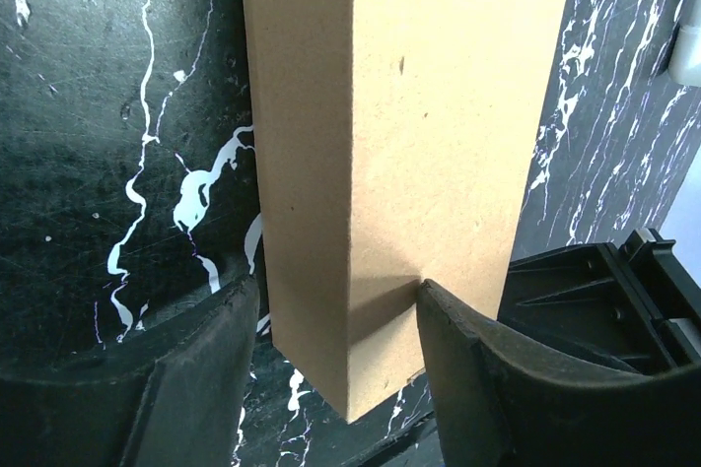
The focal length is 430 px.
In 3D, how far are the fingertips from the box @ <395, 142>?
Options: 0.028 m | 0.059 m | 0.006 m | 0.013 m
0.059 m

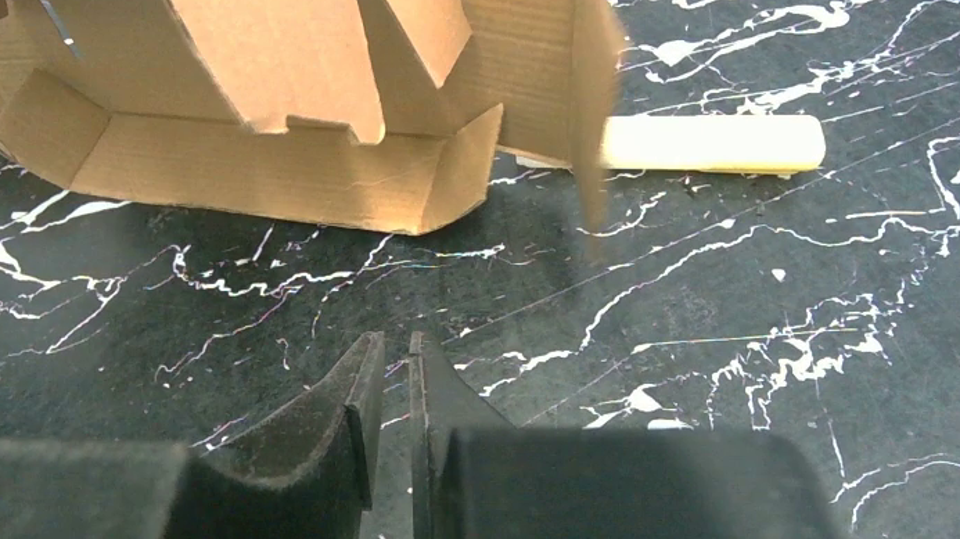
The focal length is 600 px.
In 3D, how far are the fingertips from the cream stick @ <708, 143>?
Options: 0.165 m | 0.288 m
0.165 m

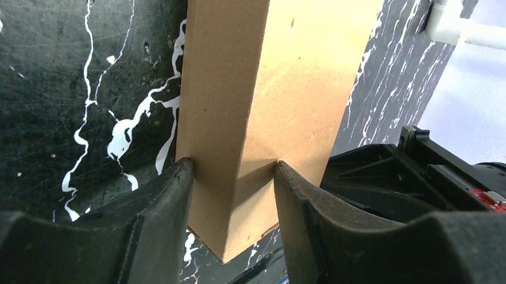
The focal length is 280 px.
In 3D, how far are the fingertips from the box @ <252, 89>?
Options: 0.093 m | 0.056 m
0.056 m

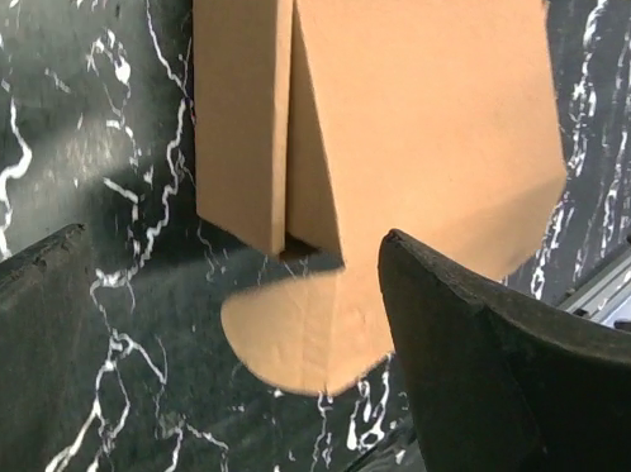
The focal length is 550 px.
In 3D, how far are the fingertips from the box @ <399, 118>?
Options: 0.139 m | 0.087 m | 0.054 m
0.087 m

